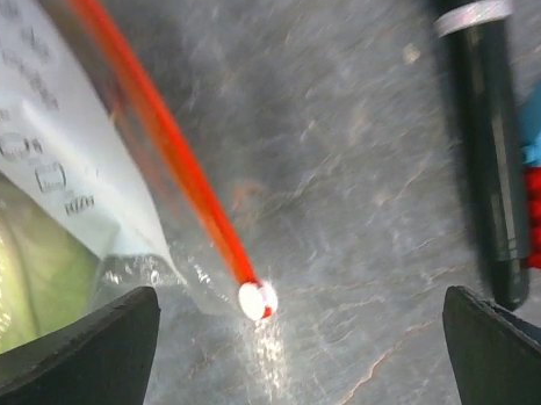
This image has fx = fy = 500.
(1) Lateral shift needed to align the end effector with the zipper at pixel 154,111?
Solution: left by 7.8 cm
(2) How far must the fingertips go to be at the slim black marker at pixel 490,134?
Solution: ~17.5 cm
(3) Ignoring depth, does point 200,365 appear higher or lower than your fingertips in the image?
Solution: lower
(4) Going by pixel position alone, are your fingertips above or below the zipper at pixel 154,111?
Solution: below
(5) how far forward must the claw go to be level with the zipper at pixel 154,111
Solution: ~13.7 cm
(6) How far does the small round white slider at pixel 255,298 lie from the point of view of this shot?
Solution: ~28.5 cm
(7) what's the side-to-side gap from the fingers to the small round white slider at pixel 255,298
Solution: left by 2.7 cm
